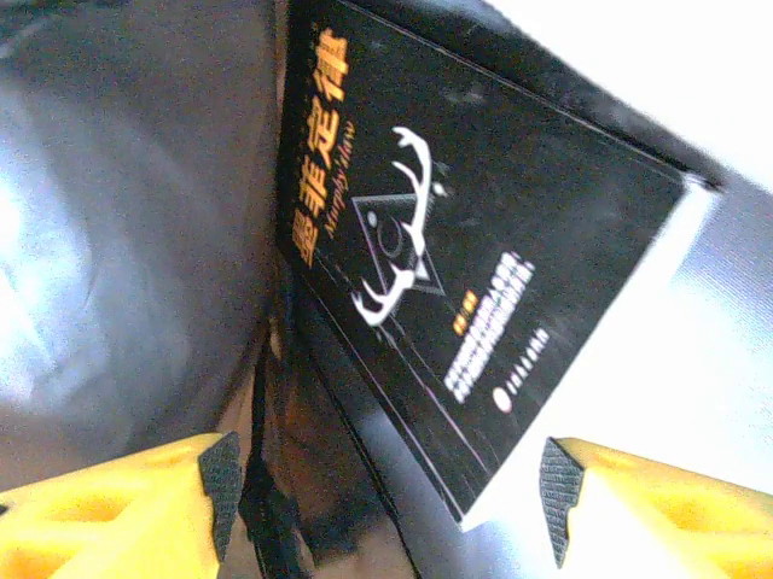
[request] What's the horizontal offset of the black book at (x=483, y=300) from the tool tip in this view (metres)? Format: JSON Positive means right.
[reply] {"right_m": 0.031}
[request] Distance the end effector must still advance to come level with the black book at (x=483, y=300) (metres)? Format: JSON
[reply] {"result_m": 0.072}
